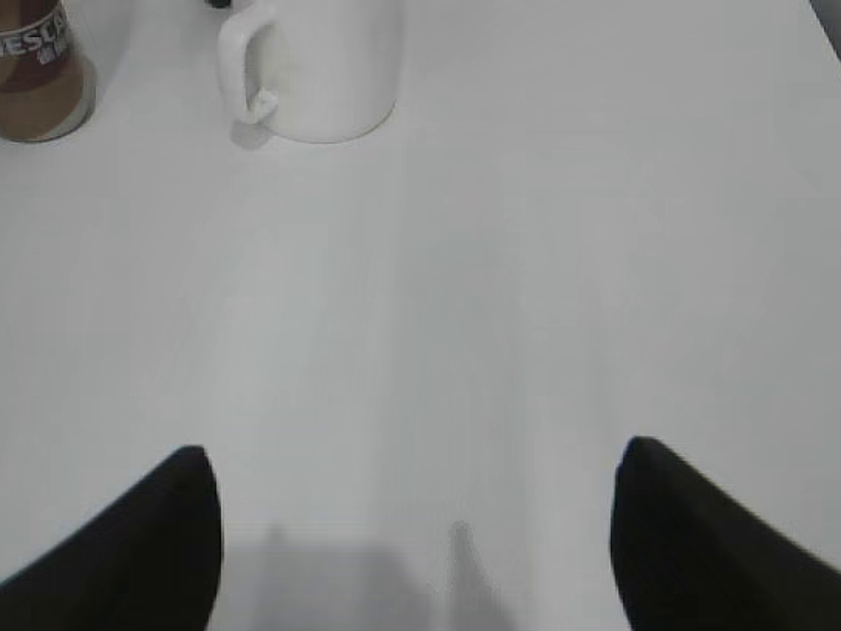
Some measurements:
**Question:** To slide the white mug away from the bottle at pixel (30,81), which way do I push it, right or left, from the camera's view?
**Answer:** right

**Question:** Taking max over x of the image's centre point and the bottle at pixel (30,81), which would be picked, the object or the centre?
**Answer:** the centre

